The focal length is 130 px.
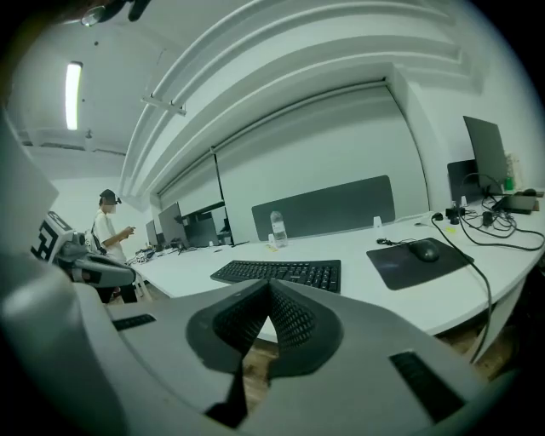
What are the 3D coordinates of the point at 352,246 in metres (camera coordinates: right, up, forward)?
(0.307, -0.116, 0.443)

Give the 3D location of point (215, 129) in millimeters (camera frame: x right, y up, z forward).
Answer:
(-520, 809, 1002)

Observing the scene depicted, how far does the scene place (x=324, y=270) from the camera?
0.308 m

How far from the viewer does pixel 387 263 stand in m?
0.263

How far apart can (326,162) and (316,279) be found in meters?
0.846

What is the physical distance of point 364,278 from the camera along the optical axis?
24.7 centimetres

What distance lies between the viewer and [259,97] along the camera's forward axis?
2.569ft

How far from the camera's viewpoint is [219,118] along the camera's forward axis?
0.959 meters

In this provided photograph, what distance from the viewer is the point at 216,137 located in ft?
3.682

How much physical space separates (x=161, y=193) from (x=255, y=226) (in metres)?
2.377

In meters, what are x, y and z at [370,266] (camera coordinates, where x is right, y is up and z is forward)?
(0.265, -0.134, 0.287)

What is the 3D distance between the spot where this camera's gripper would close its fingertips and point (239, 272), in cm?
36.0

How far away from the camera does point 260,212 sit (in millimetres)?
812

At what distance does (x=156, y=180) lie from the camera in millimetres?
1642

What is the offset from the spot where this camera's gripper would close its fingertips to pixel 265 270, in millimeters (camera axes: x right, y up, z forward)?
(-15, -121, 292)

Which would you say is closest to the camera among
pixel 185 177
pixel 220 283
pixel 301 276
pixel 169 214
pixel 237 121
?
pixel 301 276

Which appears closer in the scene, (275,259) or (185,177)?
(275,259)

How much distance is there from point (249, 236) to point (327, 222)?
78.1cm

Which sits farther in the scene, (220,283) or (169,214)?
(169,214)

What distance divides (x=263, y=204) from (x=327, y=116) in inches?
33.10

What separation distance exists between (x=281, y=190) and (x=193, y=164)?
4.020 ft

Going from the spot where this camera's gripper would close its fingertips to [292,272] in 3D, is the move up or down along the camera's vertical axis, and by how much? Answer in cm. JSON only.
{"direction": "down", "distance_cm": 10.6}

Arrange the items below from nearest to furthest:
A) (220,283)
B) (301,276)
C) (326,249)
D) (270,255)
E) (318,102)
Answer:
(301,276)
(220,283)
(326,249)
(270,255)
(318,102)

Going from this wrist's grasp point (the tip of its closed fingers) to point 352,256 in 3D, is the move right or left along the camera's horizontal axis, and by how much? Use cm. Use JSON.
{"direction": "right", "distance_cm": 26.6}

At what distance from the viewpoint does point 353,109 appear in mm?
701

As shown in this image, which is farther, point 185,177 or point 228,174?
point 185,177

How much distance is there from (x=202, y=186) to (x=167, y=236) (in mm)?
721
